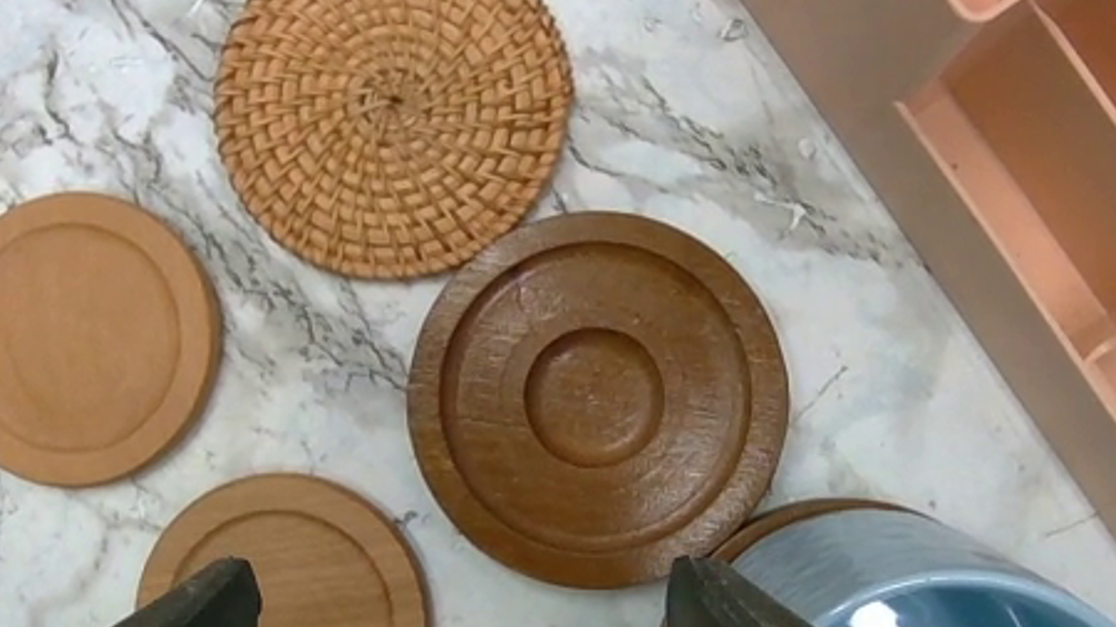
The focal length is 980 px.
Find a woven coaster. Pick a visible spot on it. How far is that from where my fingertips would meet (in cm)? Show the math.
Where the fingertips would meet: at (460, 575), depth ≈ 14.9 cm
Woven coaster: at (393, 90), depth ≈ 29.1 cm
Forward = object depth - fingertip depth = 29.1 - 14.9 = 14.2 cm
Right of the fingertips ≈ -2.7 cm
Down from the fingertips ≈ -12.7 cm
Total distance = √(forward² + right² + down²) = √(14.2² + (-2.7)² + (-12.7)²) = 19.2 cm
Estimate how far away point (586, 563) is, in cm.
28.2
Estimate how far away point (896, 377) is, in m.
0.286
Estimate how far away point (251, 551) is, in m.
0.292
